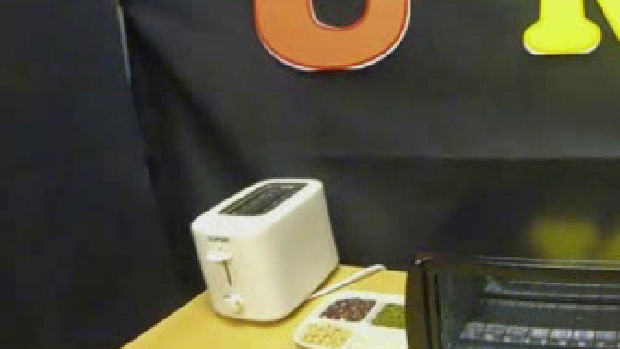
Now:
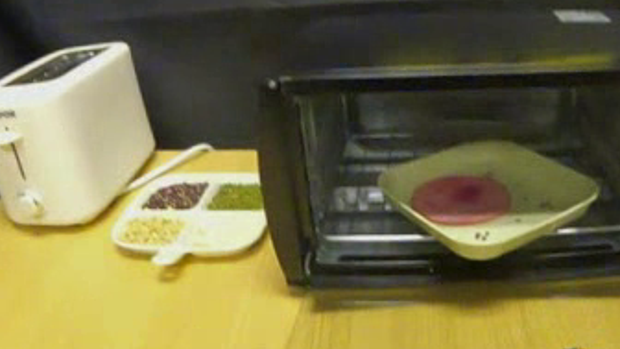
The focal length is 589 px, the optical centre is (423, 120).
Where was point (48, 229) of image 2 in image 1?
[245, 323]
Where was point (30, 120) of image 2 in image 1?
[239, 245]
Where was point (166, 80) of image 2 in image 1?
[353, 210]
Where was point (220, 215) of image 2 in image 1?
[380, 329]
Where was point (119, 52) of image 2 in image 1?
[314, 189]
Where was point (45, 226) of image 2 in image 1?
[242, 319]
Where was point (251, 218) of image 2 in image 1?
[401, 336]
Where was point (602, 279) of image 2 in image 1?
out of view
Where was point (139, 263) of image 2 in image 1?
out of view
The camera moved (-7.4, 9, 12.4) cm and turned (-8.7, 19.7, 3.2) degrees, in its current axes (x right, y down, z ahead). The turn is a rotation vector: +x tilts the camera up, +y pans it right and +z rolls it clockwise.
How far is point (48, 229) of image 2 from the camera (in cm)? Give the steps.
Match in image 1: (245, 323)
Lens distortion: too large to triangulate
Estimated depth ≈ 48.8 cm
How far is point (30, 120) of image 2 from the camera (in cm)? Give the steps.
Match in image 1: (239, 245)
Lens distortion: too large to triangulate
Estimated depth ≈ 44.5 cm
